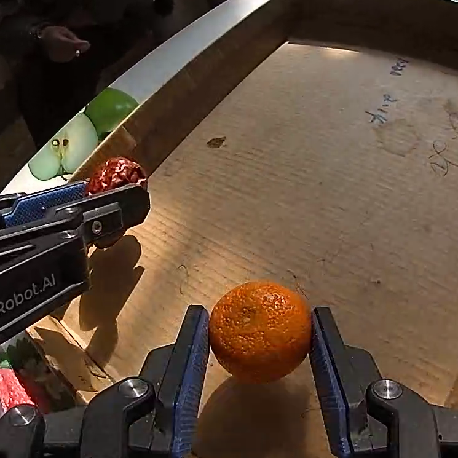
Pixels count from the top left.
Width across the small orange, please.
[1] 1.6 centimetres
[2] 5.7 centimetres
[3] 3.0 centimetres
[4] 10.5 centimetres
3
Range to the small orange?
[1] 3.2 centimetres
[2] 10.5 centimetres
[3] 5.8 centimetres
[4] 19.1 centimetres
2
